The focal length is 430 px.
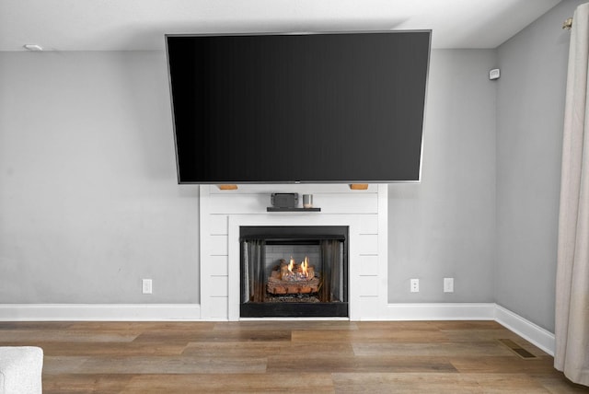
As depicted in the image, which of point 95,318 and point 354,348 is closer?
point 354,348

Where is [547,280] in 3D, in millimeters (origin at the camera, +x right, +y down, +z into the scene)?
(1692, 558, 2895)

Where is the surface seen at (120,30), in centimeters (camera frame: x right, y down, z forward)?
(-128, -122, 318)

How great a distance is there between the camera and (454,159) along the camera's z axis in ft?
11.8

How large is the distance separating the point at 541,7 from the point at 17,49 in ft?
13.0

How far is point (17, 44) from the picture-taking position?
3432mm

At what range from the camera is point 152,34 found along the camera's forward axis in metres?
3.25

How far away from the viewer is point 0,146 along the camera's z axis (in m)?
3.60

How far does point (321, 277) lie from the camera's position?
369 centimetres

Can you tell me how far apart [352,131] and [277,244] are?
3.91 feet

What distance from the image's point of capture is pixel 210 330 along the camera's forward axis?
3.31 metres

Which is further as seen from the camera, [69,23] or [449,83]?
[449,83]

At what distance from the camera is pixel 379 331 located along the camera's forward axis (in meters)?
3.24

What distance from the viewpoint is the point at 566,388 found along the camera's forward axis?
7.63ft

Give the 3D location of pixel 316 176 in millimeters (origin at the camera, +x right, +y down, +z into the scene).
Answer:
(160, -154, 3207)

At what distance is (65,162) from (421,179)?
2.91 meters

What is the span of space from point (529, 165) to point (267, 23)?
2.13 meters

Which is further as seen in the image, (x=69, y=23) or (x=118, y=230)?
(x=118, y=230)

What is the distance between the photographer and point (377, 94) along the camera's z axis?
308 centimetres

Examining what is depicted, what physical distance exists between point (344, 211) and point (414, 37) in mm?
1418

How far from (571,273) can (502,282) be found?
1166 mm
